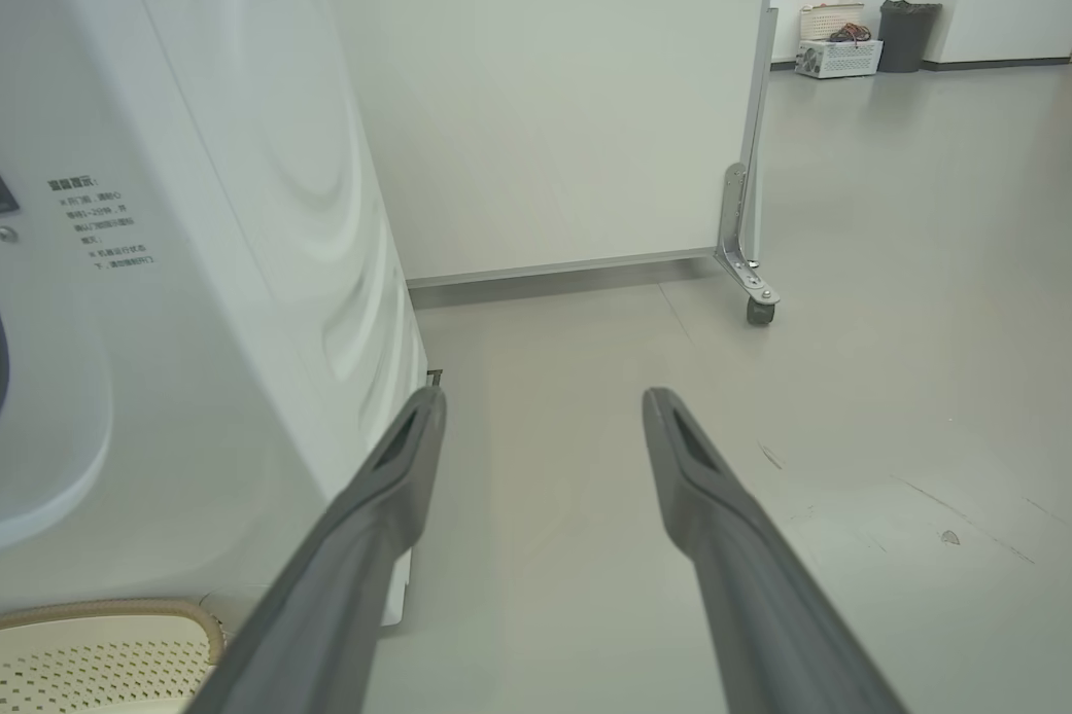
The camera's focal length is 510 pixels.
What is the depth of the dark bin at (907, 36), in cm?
288.0
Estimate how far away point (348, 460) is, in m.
0.41
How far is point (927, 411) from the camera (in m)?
0.68
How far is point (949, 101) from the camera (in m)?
2.04
